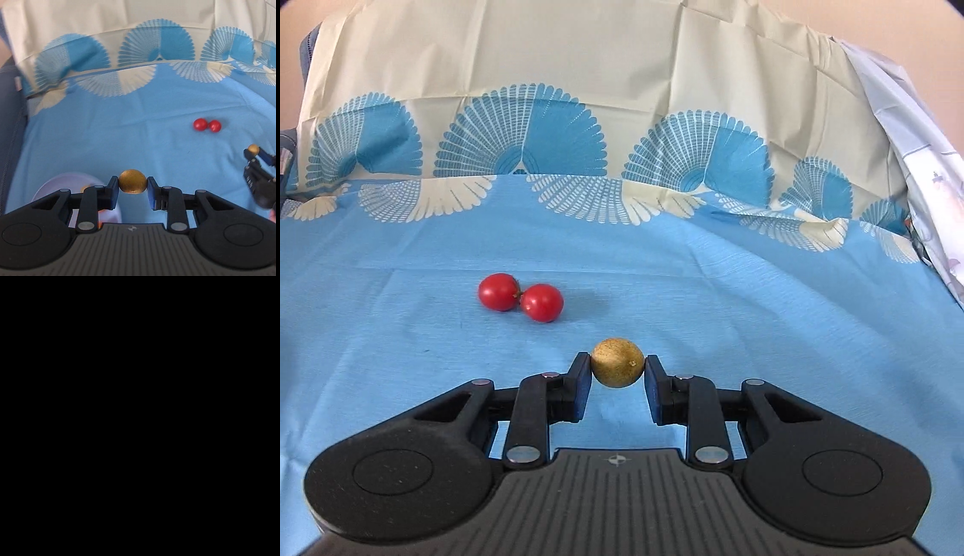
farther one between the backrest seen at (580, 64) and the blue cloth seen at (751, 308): the backrest
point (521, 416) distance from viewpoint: 7.3 cm
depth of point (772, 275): 29.6 cm
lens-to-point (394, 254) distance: 28.3 cm
